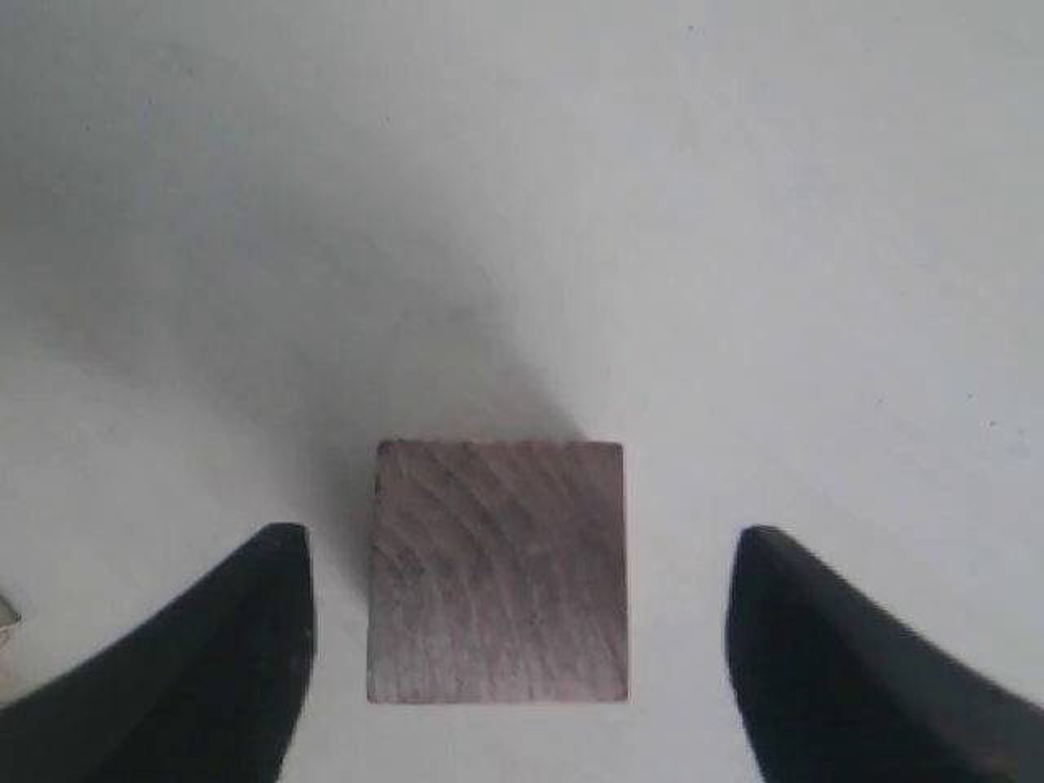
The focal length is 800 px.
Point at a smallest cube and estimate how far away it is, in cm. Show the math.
Pixel: (498, 588)
Endpoints: (497, 442), (497, 702)
Apparent size = 702 - 442 = 260 px
Physical size: about 3.7 cm
Depth = focal length * physical size / apparent size = 800 * 3.7 / 260 = 11.4 cm
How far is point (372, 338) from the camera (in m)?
0.16
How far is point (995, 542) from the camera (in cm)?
15.8
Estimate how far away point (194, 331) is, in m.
0.16
